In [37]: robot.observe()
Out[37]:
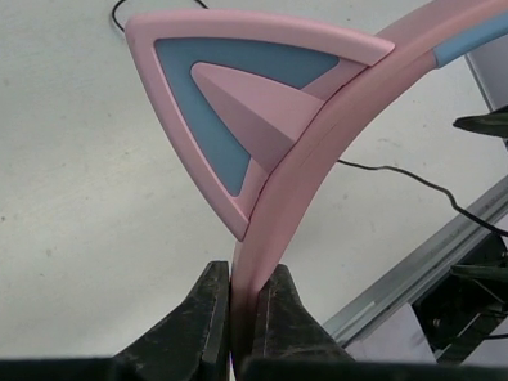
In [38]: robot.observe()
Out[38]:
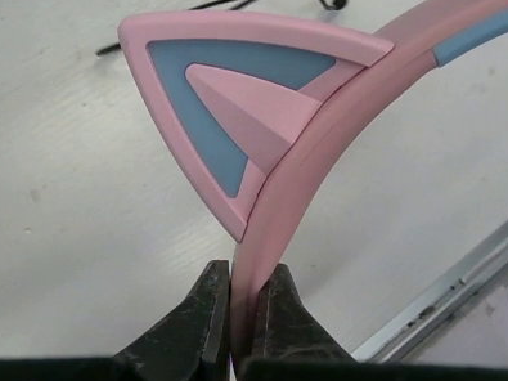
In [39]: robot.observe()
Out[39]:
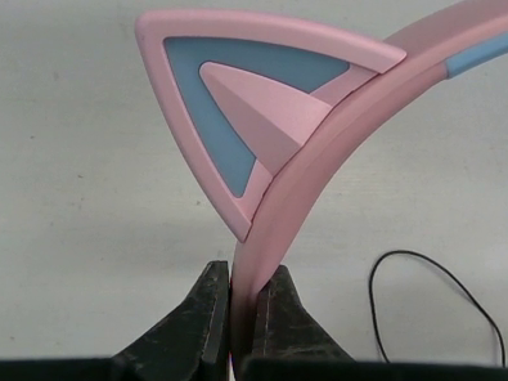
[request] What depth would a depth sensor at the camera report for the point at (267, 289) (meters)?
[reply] About 0.116 meters
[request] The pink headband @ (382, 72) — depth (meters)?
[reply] About 0.097 meters
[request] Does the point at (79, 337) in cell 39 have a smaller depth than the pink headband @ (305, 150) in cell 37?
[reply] Nope
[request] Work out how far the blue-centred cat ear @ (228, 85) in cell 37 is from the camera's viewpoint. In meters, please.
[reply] About 0.105 meters
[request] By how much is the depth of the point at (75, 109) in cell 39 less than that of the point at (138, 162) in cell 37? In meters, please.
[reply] 0.076 meters
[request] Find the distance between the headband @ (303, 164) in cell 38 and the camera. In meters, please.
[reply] About 0.107 meters
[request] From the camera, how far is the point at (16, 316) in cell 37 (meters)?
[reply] About 0.409 meters
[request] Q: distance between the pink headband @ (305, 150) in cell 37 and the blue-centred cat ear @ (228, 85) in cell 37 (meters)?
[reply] About 0.021 meters
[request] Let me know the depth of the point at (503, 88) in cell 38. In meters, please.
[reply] About 0.386 meters
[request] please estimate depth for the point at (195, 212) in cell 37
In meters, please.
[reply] About 0.503 meters
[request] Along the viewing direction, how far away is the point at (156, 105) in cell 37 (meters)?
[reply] About 0.108 meters
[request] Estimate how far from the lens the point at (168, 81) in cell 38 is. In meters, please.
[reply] About 0.105 meters
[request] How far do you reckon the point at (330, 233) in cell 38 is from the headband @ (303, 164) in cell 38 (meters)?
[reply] About 0.240 meters
